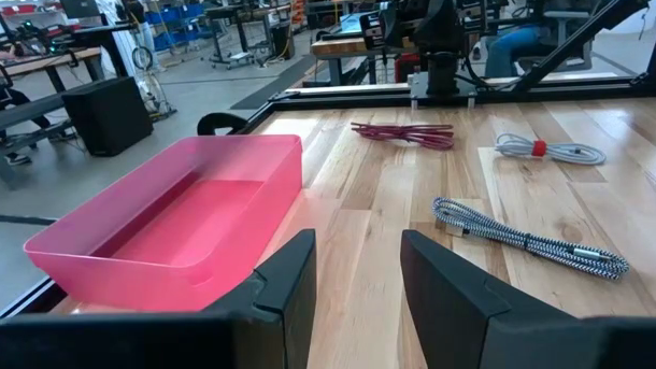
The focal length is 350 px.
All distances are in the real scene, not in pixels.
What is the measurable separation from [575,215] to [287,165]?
0.307 m

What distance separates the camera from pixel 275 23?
15.627 ft

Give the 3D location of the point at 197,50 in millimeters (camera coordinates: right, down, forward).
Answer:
(-1877, -1933, 5043)

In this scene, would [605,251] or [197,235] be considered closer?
[605,251]

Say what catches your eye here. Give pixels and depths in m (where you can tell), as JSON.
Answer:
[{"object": "pink translucent bin", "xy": [172, 227], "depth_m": 0.413}, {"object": "red tie", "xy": [539, 147]}]

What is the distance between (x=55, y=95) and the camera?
3.093 m

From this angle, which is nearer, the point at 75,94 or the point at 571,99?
the point at 571,99

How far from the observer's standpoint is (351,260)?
0.322 meters

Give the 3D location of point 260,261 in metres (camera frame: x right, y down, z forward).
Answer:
(-0.066, 0.076, 0.344)

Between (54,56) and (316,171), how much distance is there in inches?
144.32

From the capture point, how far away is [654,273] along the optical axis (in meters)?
0.265

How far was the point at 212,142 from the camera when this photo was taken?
1.620 ft

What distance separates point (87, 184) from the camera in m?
2.635

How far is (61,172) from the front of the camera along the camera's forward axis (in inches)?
113.64

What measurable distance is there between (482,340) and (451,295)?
1.2 centimetres

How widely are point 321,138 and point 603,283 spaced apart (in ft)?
1.455

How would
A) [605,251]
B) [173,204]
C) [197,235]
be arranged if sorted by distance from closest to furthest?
1. [605,251]
2. [197,235]
3. [173,204]

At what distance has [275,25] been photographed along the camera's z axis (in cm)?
476.1
